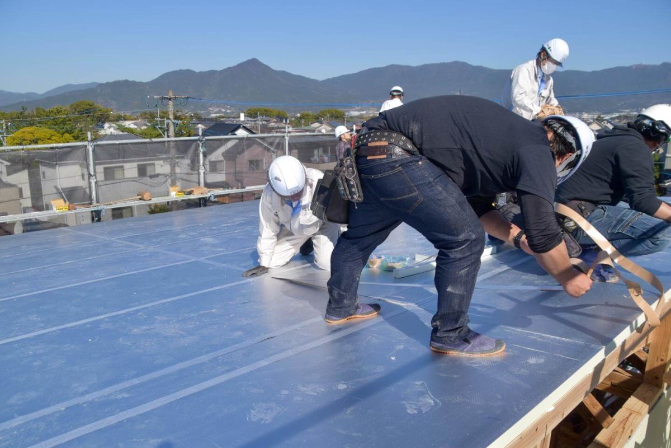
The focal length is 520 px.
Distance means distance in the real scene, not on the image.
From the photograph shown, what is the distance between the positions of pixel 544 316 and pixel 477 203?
0.77m

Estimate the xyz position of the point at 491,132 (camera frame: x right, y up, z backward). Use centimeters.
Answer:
(64, 38, -215)

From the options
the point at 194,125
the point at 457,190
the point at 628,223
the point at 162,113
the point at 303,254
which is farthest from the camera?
the point at 162,113

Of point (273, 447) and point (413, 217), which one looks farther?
point (413, 217)

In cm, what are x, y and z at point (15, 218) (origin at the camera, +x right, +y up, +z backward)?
(-417, 8, -682)

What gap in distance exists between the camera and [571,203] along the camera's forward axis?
3.56m

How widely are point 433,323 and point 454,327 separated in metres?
0.11

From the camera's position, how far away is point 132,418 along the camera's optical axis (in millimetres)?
2045

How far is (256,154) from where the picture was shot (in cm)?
1010

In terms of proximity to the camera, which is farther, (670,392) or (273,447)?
(670,392)

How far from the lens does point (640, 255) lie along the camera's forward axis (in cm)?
366

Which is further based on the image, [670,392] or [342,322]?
[670,392]

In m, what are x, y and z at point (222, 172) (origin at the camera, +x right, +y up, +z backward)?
(-2.08, 0.95, -9.65)

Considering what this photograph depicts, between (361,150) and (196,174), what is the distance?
7.23 metres

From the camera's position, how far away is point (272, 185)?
147 inches

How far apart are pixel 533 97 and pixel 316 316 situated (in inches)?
116

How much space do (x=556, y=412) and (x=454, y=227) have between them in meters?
0.82

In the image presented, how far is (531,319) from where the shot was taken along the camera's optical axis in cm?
288

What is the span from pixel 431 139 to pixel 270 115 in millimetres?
52757

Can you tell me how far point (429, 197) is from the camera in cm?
222

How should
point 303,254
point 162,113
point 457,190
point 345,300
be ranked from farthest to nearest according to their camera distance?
point 162,113, point 303,254, point 345,300, point 457,190

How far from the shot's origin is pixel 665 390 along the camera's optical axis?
3.78 metres

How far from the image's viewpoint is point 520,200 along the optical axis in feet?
6.90
